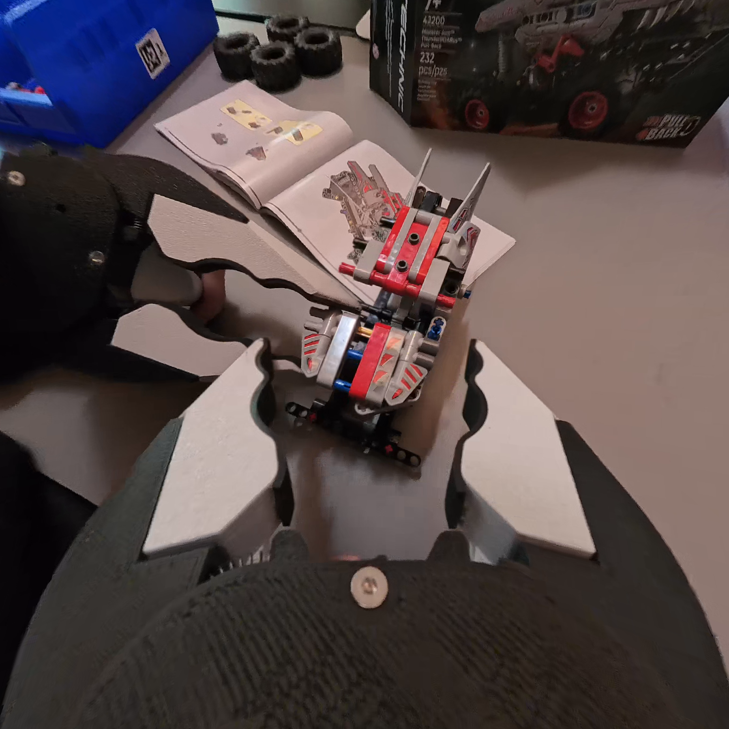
From the viewpoint of this photo, point [171, 487] is 69 millimetres away.
Going straight from point [42, 137] to point [182, 86] covers 164 millimetres.
The estimated depth of point [724, 153] from the camera is 290 millimetres.
